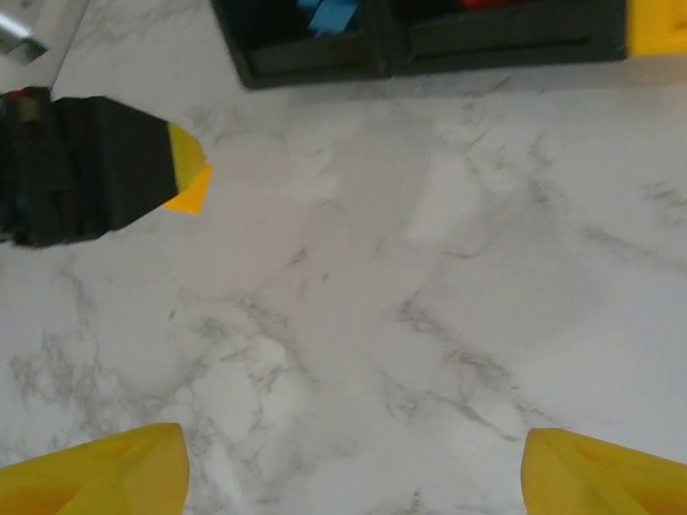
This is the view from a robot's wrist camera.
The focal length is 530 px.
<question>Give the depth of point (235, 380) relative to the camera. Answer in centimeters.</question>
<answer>approx. 32.9 cm</answer>
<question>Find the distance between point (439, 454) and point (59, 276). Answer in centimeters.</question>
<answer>approx. 39.7 cm</answer>
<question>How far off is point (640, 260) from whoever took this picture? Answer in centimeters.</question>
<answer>approx. 21.9 cm</answer>
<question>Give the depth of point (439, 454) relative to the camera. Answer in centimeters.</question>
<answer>approx. 24.4 cm</answer>
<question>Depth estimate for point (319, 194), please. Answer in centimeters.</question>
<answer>approx. 33.3 cm</answer>
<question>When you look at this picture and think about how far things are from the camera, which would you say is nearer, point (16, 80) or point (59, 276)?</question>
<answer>point (59, 276)</answer>
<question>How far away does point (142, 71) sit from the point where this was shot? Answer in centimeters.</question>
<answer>approx. 51.1 cm</answer>
